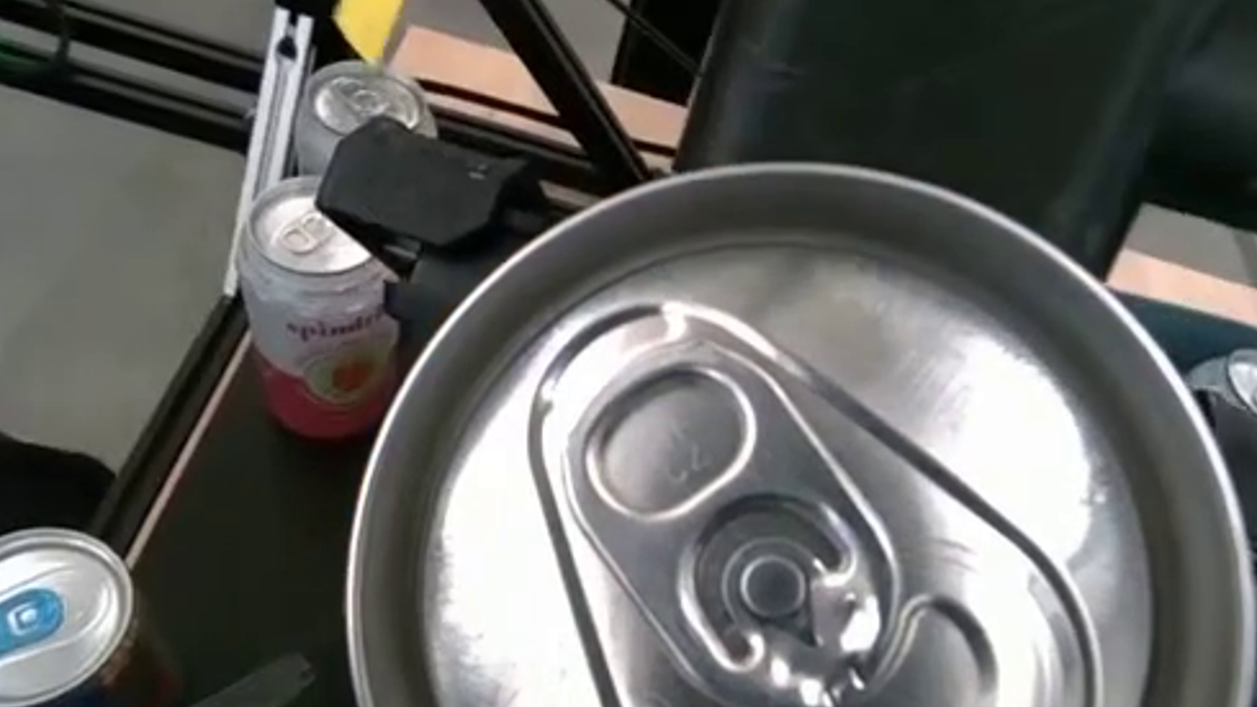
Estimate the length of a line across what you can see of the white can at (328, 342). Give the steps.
True size ≈ 12.3 cm
Opposite edges: (293, 178), (348, 435)
Size in the image = sqrt((348 - 293)^2 + (435 - 178)^2) = 263 px
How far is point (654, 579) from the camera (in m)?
0.070
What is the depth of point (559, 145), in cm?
54.8
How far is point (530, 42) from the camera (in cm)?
42.6
